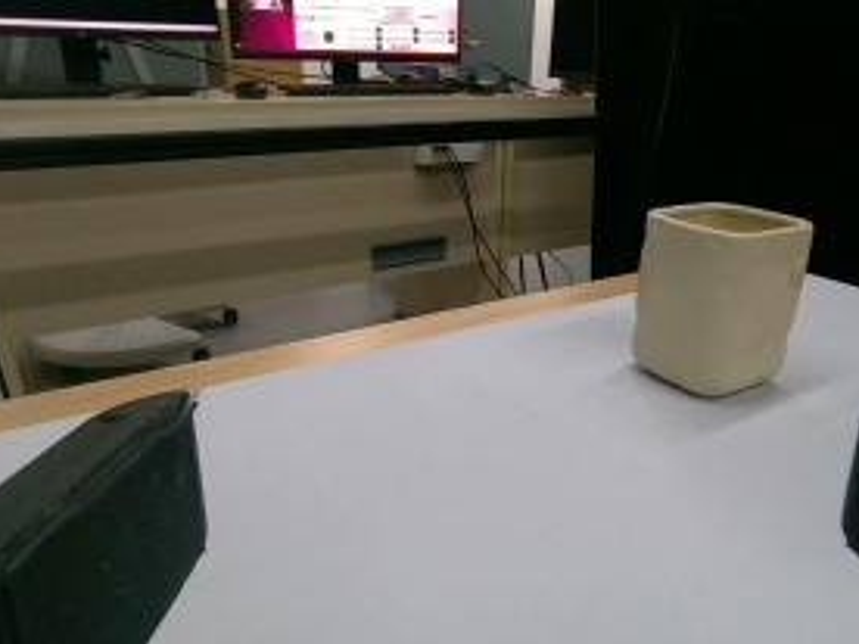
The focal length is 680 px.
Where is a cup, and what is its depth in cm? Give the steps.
Pixel: (723, 259)
Endpoints: (638, 285), (795, 314)
Apparent span = √((795 - 638)² + (314 - 285)²) = 160 px
Physical span ≈ 9.8 cm
Depth = focal length · physical span / apparent span = 680 · 9.8 / 160 = 41.7 cm
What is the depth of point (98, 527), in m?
0.069
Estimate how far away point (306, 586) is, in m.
0.274
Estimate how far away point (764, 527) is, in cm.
31.3
